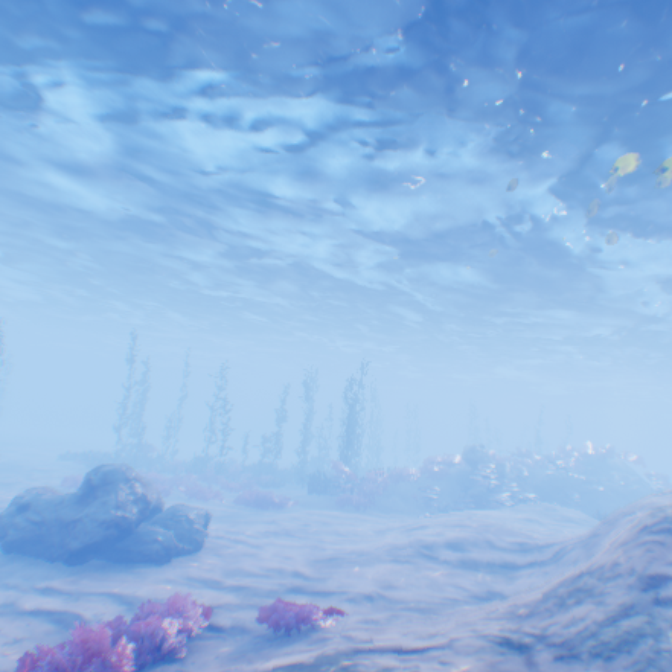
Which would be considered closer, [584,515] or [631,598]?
[631,598]

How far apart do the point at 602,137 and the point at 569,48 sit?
12.5 ft

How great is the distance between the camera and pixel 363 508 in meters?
24.0

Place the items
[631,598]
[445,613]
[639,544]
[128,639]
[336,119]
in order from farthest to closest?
1. [336,119]
2. [445,613]
3. [128,639]
4. [639,544]
5. [631,598]

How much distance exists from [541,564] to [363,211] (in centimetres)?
1433

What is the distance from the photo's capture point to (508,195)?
17263 millimetres

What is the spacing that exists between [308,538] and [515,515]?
9.34m

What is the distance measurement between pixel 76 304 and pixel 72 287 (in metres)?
7.35

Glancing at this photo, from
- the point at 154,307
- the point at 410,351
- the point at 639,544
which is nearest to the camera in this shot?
the point at 639,544

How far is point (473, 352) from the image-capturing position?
4879cm

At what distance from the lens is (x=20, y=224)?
27.4 metres

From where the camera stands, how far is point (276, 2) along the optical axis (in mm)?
10672

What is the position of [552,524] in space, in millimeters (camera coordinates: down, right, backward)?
(7493, 8663, -18761)

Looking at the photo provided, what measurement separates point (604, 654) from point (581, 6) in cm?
1128

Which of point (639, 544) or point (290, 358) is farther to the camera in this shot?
point (290, 358)

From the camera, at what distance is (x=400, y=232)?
21779mm

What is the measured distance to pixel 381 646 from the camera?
607 cm

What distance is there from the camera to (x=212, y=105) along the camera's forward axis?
1467 centimetres

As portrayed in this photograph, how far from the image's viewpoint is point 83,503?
1365 centimetres

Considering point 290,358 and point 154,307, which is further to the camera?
point 290,358

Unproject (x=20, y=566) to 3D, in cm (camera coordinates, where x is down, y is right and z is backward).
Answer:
(531, -721, -1211)

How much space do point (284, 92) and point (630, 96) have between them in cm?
908

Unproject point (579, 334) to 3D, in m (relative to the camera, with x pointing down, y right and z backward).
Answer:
(-0.14, 18.97, -36.10)
